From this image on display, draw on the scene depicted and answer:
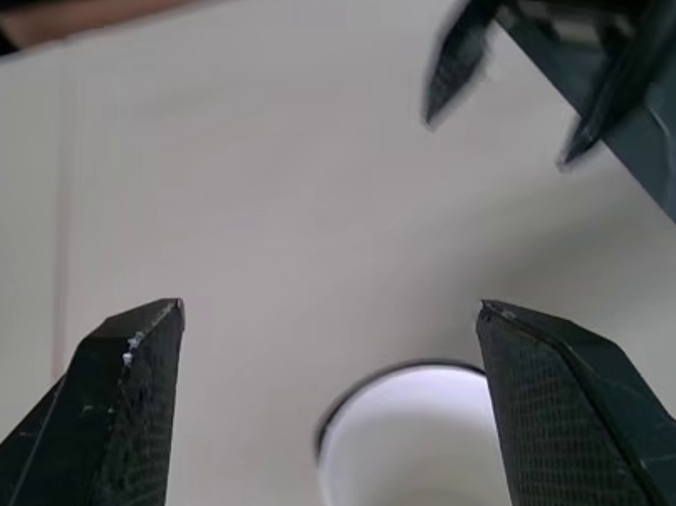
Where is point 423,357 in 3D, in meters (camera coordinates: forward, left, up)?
(0.346, -0.043, -0.054)

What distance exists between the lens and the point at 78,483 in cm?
5.7

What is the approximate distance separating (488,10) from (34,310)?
30.5cm

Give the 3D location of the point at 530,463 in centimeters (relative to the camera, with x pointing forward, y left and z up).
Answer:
(8.6, -2.4, -2.7)

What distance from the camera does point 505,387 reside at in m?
0.096

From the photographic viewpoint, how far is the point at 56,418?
0.064 m

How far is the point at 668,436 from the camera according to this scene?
0.068 m

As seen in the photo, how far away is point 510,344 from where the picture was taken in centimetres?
9.4

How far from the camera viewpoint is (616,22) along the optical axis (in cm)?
24.2

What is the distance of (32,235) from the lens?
436mm

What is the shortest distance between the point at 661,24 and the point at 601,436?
194mm

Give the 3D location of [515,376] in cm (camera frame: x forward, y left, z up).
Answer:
(9.2, -2.4, -1.7)

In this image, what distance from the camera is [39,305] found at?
0.394 m

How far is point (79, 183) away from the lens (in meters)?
0.469
